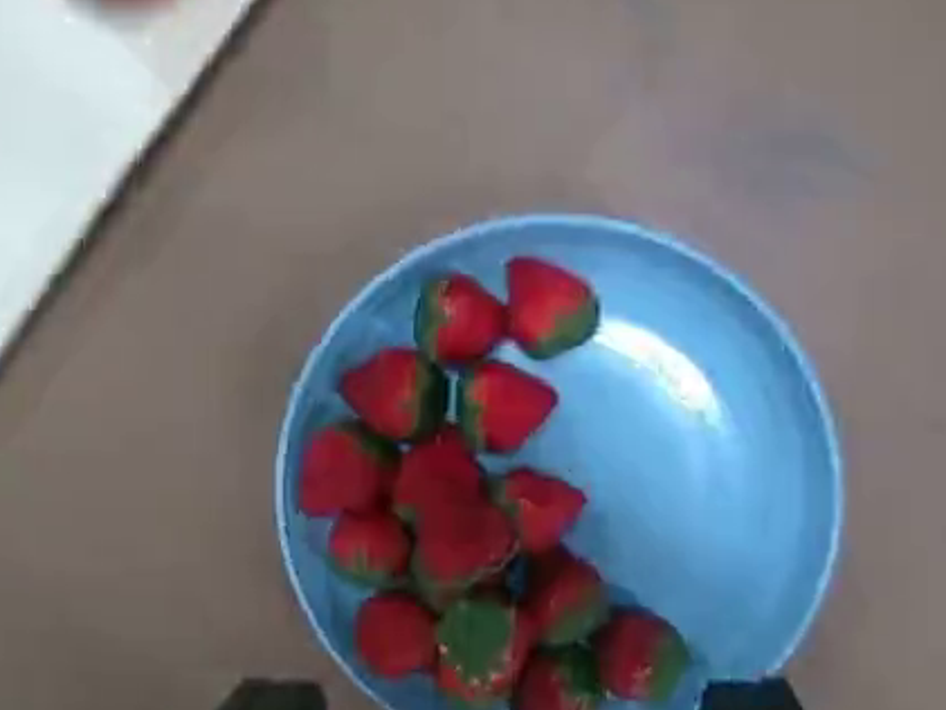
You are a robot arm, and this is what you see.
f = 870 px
**For my lab report, what is the width of the dark red strawberry at (396, 389), in centimeters? A rough figure will do. Return JSON.**
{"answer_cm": 3}

**Along the viewing direction, how far away is the dark red strawberry at (396, 389), in centimeters? A rough figure will do. Return JSON.**
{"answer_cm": 29}

**From this vantage point, how far off is the blue bowl at (690, 428), in centimeters? A rough figure will do. Return JSON.**
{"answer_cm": 32}

